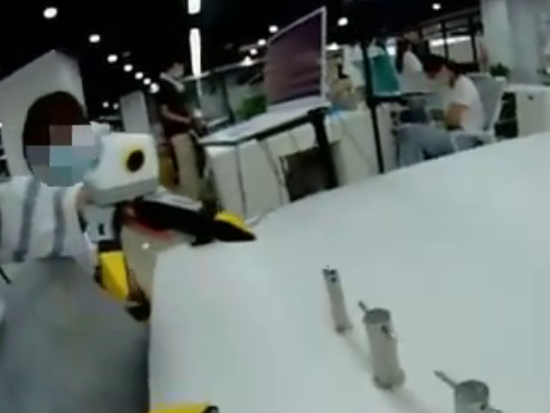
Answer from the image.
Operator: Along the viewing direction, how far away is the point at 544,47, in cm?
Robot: 400.5
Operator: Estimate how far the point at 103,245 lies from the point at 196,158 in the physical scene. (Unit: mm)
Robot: 3708
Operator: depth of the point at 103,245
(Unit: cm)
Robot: 28.5
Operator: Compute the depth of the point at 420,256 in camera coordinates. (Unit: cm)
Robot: 41.2
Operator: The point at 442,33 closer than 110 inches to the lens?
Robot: No
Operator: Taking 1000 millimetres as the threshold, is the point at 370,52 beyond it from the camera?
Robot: Yes
